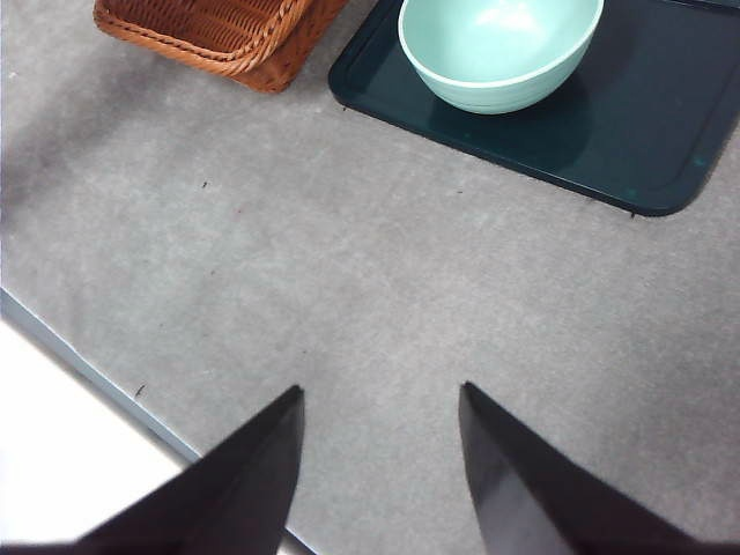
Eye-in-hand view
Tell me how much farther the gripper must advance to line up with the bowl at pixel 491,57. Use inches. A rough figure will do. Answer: About 12 inches, forward only.
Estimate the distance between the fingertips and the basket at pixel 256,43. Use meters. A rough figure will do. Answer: About 0.31 meters from the basket at pixel 256,43.
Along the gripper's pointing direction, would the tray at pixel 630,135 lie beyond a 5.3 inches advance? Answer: Yes
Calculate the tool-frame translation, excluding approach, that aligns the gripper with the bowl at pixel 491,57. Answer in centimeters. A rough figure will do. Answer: Move 8 centimeters to the right and 8 centimeters up.
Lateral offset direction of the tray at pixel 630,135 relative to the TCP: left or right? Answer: Right, I think.
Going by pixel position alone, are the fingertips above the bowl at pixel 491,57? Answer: No.
